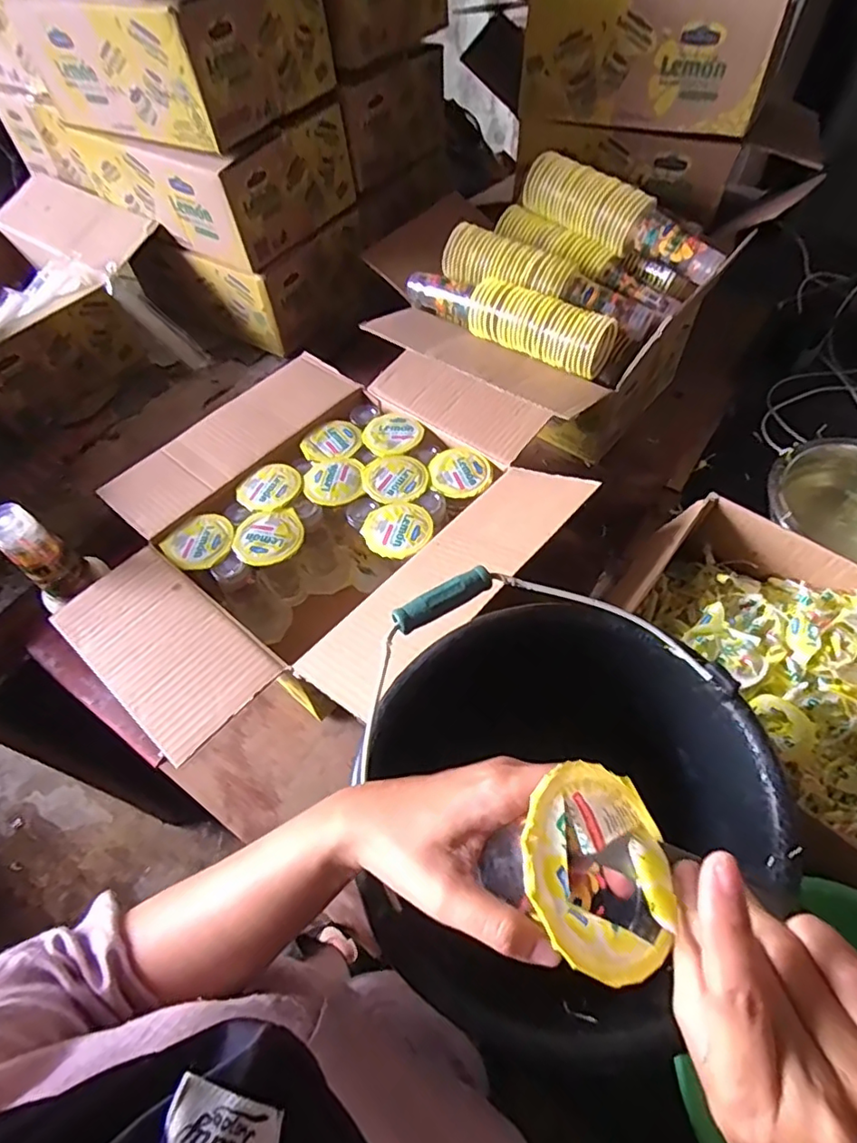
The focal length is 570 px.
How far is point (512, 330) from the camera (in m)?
0.71
